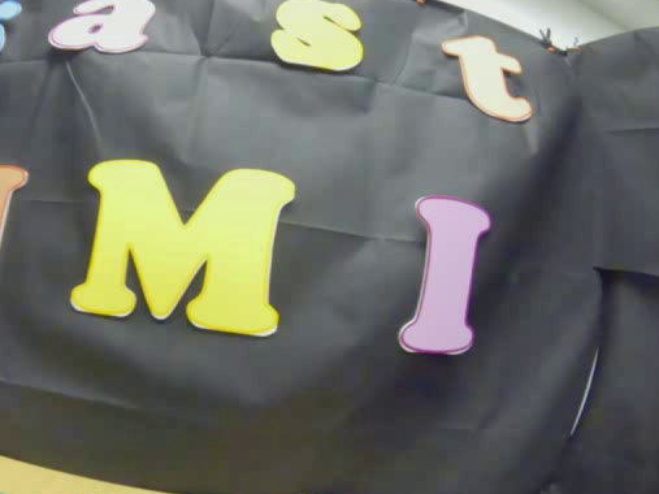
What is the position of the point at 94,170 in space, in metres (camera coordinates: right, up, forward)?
(-0.404, 0.173, 0.656)

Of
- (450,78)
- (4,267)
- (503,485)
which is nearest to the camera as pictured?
(4,267)

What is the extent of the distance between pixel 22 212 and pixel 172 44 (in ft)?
1.697

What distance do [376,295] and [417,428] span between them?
294mm

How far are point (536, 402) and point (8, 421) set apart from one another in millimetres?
1066

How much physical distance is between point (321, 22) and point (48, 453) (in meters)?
1.229

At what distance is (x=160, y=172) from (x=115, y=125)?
14.9cm

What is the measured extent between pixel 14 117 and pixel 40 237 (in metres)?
0.312

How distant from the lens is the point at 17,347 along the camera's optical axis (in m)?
0.553

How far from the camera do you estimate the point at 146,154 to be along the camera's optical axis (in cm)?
69.1

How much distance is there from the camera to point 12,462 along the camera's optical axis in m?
0.498

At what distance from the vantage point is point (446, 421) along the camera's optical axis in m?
0.724

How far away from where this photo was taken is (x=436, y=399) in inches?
28.48

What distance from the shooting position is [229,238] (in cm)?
68.6

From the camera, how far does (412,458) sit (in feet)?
2.316

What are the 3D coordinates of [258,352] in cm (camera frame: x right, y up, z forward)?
(-11.4, -19.7, 65.9)

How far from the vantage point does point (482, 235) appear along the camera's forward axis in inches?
31.61

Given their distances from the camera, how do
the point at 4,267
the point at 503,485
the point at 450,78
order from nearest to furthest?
1. the point at 4,267
2. the point at 503,485
3. the point at 450,78

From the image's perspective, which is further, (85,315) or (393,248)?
(393,248)

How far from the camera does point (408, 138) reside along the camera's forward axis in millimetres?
841

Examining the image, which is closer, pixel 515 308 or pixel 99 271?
pixel 99 271

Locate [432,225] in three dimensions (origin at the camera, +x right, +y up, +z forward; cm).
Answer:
(19.6, 5.1, 77.6)

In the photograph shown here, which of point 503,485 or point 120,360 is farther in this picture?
point 503,485
